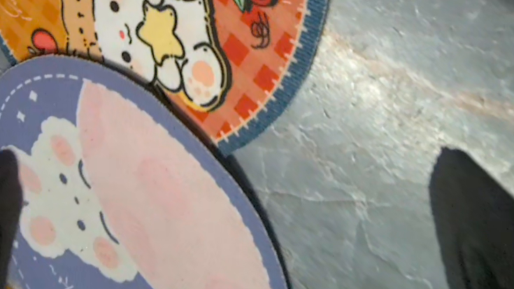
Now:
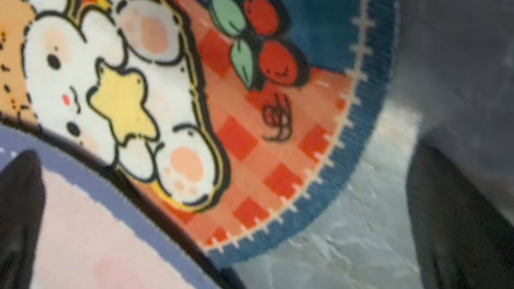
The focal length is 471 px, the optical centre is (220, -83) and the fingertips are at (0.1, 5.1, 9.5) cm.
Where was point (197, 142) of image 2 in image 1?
[210, 56]
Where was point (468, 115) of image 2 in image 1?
[380, 22]
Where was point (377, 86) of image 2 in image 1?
[319, 0]
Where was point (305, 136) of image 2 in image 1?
[278, 42]
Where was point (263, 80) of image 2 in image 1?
[250, 4]
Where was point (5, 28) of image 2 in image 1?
out of view
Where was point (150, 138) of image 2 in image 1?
[178, 57]
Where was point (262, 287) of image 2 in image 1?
[257, 174]
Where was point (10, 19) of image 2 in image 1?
out of view
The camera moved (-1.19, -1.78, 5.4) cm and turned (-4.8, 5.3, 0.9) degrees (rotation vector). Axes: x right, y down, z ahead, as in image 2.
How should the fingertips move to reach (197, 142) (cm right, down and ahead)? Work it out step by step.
Same point in image 1: (210, 56)
Lens distortion: small
Without the rotation = (210, 56) rotated by (4.8, -5.3, -0.9) degrees = (169, 15)
Shift in y = 15 − 142 = -127 px
Pixels from centre = 15 − (-83) = 98 px
Depth = (focal length × move down − pixels from centre × move ahead) / shift = (471 × (-1.78) − 98 × 5.4) / (-127) = (-838.38 − 529.2) / (-127) = -1367.58 / (-127) = 10.8 cm
Right of the camera ≈ -0.5 cm
Down from the camera ≈ 4.8 cm
Offset = (right, down, depth) − fingertips = (-0.5, 4.8, 10.8) − (0.1, 5.1, 9.5) = (-0.6, -0.3, 1.3) cm
Would the fingertips close on that exact spot? maybe
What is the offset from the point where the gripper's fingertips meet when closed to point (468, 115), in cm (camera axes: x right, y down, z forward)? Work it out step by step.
Same point in image 1: (380, 22)
Lens distortion: small
Without the rotation = (380, 22) rotated by (4.8, -5.3, -0.9) degrees = (332, -23)
Shift in y = -23 − 115 = -138 px
Pixels from centre = -23 − (-83) = 60 px
Depth = (focal length × move down − pixels from centre × move ahead) / shift = (471 × (-1.78) − 60 × 5.4) / (-138) = (-838.38 − 324) / (-138) = -1162.38 / (-138) = 8.4 cm
Right of the camera ≈ 4.4 cm
Down from the camera ≈ 3.3 cm
Offset = (right, down, depth) − fingertips = (4.4, 3.3, 8.4) − (0.1, 5.1, 9.5) = (4.3, -1.8, -1.1) cm
Would the fingertips close on that exact spot? no
